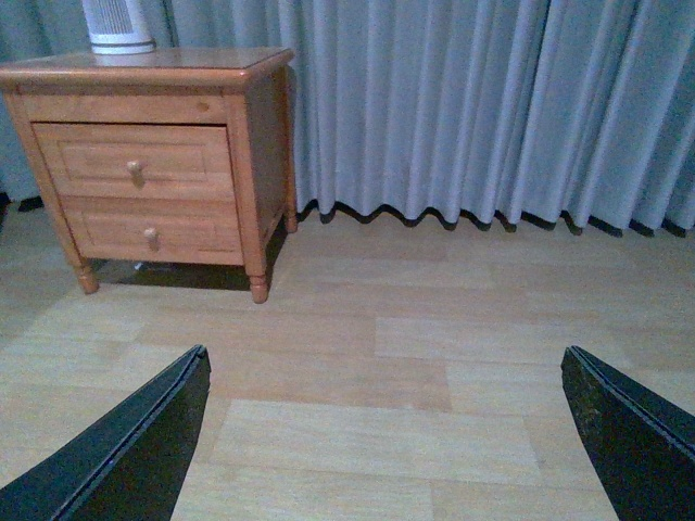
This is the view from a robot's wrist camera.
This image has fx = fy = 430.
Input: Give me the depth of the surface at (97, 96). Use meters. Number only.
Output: 0.783
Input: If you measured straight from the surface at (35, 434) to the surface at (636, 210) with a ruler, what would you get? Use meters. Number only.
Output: 1.473
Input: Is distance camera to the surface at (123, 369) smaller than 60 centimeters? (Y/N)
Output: N
